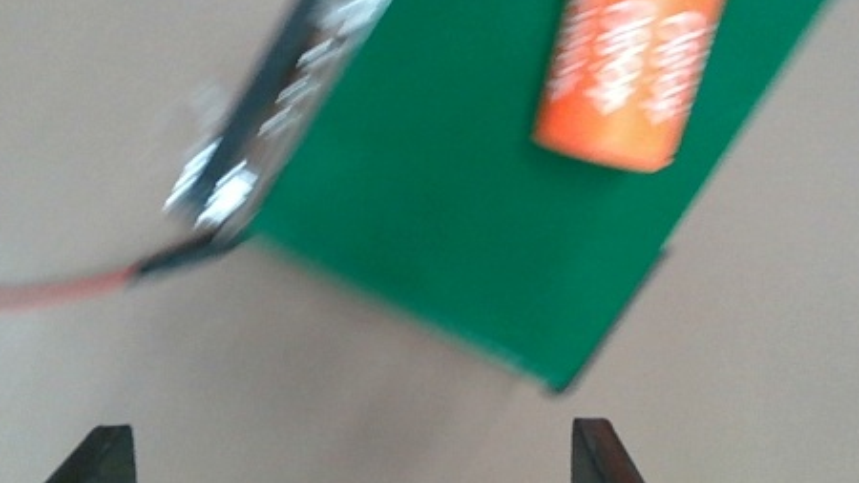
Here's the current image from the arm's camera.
In the pointing direction, the distance still to close between the jaws and the belt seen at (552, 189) is 12 cm.
Using the gripper's own axes, the move from the fingertips to the orange cylinder is 9 cm right, 10 cm up and 9 cm forward.
To grasp the belt, the jaws have to slide right.
